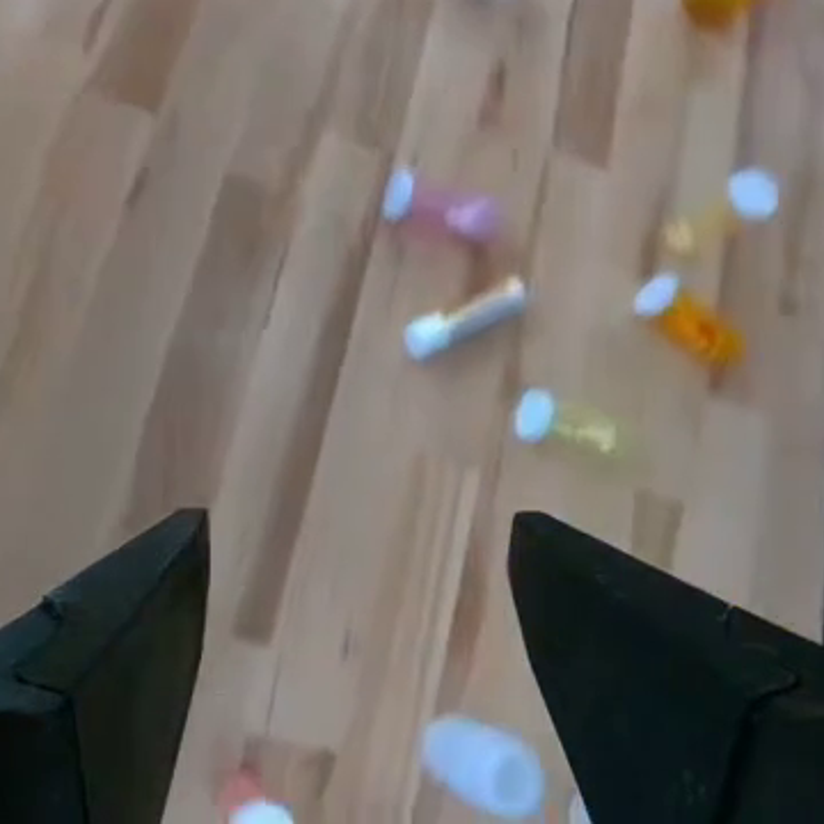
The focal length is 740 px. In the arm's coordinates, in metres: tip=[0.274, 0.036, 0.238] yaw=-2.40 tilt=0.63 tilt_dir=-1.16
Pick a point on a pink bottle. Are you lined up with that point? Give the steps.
Pink bottle: at (456, 214)
Where the gripper would land if lowered straight down: (208, 584)
Gap right in the picture: about 0.131 m
Gap up in the picture: about 0.204 m
Picture right, in the arm's axes = (cos(yaw), sin(yaw)) = (cos(-2.40), sin(-2.40)) = (-0.737, -0.675)
Picture up, in the arm's axes = (-sin(yaw), cos(yaw)) = (0.675, -0.737)
Move = gap right * picture right + gap up * picture up = 0.131 * (-0.737, -0.675) + 0.204 * (0.675, -0.737) = (0.041, -0.239) m
New position = tip + move = (0.274, 0.036) + (0.041, -0.239) = (0.315, -0.203) m
Distance to move = sqrt(0.041^2 + (-0.239)^2) = 0.242 m
Lined up (within 0.02 m)? 0.242 >= 0.02, so no
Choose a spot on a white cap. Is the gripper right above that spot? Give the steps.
White cap: at (751, 181)
Where the gripper would land if lowered straight down: (208, 584)
Gap right in the picture: about 0.282 m
Gap up in the picture: about 0.213 m
Picture right, in the arm's axes = (cos(yaw), sin(yaw)) = (cos(-2.40), sin(-2.40)) = (-0.737, -0.675)
Picture up, in the arm's axes = (-sin(yaw), cos(yaw)) = (0.675, -0.737)
Move = gap right * picture right + gap up * picture up = 0.282 * (-0.737, -0.675) + 0.213 * (0.675, -0.737) = (-0.064, -0.347) m
New position = tip + move = (0.274, 0.036) + (-0.064, -0.347) = (0.210, -0.311) m
Distance to move = sqrt((-0.064)^2 + (-0.347)^2) = 0.353 m
Lined up (within 0.02 m)? 0.353 >= 0.02, so no
